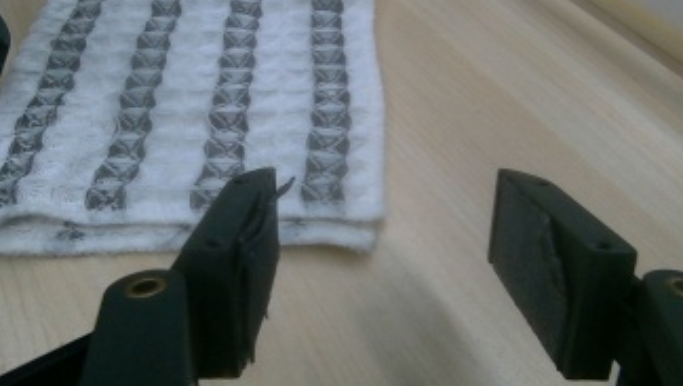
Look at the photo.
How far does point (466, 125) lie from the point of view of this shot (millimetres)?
166 mm

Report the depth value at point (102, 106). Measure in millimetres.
164 mm

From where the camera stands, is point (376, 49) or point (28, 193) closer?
point (28, 193)

